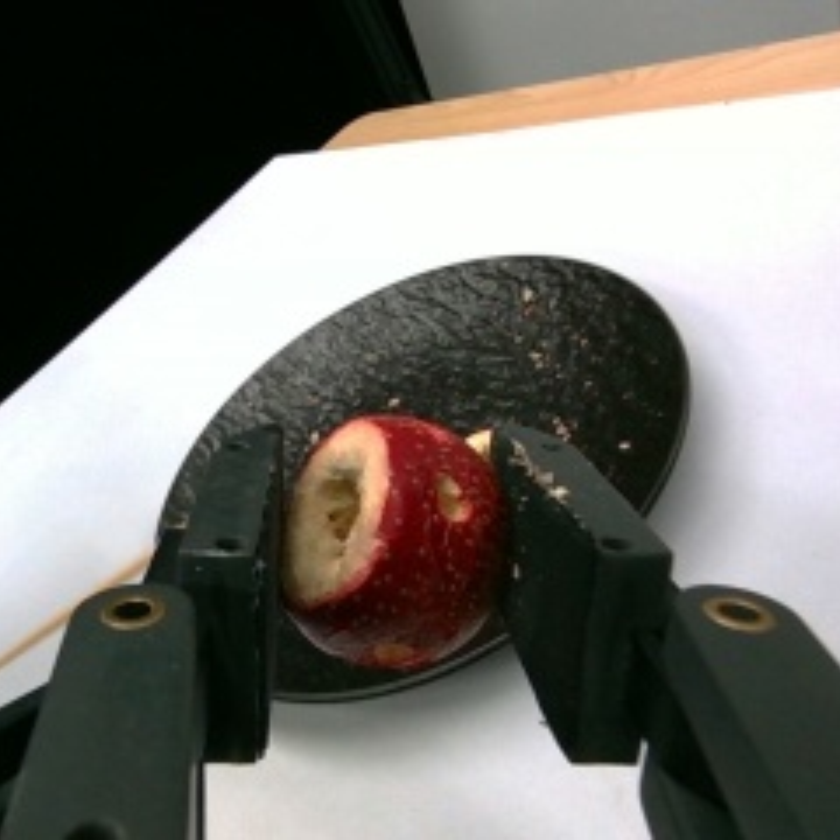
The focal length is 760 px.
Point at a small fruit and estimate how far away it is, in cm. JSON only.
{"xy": [397, 530], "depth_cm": 8.1}
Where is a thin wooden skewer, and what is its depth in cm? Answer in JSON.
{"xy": [29, 638], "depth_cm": 35.7}
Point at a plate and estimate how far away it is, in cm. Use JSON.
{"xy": [526, 341], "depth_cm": 29.5}
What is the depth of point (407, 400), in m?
0.314
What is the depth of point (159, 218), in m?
0.944
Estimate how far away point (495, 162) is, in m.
0.448
